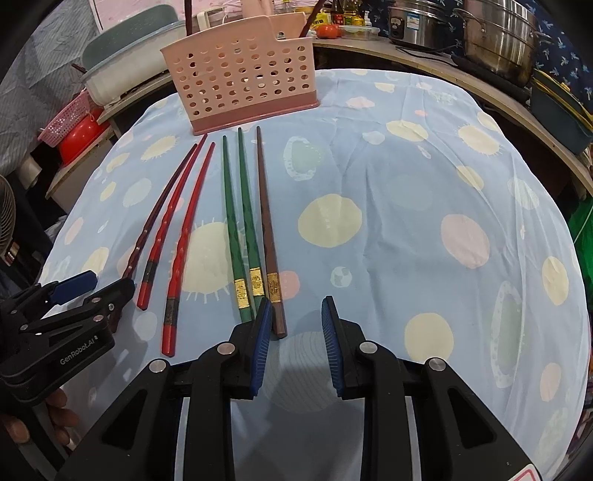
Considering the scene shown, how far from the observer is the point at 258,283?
0.14m

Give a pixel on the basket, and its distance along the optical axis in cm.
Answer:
(241, 85), 22.8 cm

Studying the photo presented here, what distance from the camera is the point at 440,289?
0.12 meters

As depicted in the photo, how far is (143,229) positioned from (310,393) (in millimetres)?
198

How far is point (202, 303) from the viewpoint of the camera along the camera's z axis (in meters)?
0.14

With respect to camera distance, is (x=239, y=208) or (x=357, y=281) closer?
(x=357, y=281)

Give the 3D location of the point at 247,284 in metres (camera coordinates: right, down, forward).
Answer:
(-0.032, 0.022, 0.142)

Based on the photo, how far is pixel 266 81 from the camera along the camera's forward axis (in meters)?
0.23

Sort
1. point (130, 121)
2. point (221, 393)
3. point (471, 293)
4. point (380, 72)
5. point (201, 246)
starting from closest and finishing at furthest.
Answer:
point (221, 393) → point (471, 293) → point (201, 246) → point (380, 72) → point (130, 121)

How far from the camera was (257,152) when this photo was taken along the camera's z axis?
22.2cm

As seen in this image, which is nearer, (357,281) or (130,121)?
(357,281)

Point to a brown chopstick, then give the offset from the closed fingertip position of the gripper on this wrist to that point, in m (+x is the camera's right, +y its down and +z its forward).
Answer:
(268, 236), offset (-0.022, -0.045, 0.032)

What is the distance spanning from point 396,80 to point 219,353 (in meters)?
0.46

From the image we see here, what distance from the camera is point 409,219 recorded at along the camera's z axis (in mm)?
155

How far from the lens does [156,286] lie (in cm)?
15.0

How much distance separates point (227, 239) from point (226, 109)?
0.20m

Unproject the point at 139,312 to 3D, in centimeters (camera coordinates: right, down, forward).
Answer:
(-12.0, 4.8, 13.8)

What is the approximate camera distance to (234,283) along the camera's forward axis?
5.60 inches

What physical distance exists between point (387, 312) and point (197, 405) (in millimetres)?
109
